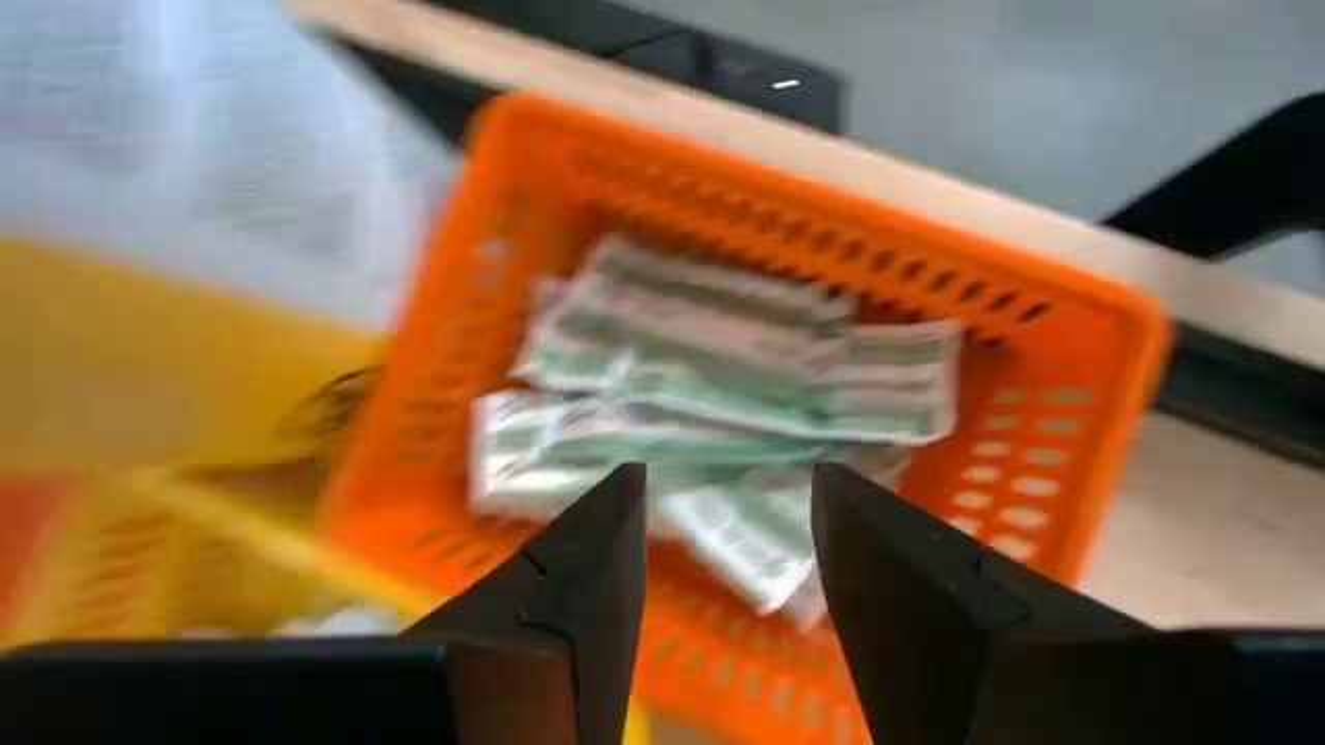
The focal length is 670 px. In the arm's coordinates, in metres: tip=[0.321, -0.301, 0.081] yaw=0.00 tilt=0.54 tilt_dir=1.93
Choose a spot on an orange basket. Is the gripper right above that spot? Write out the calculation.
Orange basket: pixel (572, 176)
Where the gripper would land: (764, 481)
Gap right in the image ≈ -0.048 m
Gap up in the image ≈ 0.078 m
Image right, in the arm's axes = (cos(yaw), sin(yaw)) = (cos(0.00), sin(0.00)) = (1.000, 0.000)
Image up, in the arm's axes = (-sin(yaw), cos(yaw)) = (0.000, 1.000)
Move = gap right * image right + gap up * image up = -0.048 * (1.000, 0.000) + 0.078 * (0.000, 1.000) = (-0.048, 0.078) m
Goal = tip + move = (0.321, -0.301) + (-0.048, 0.078) = (0.273, -0.223) m
Distance to move = sqrt((-0.048)^2 + 0.078^2) = 0.092 m
Lined up (within 0.02 m)? 0.092 >= 0.02, so no
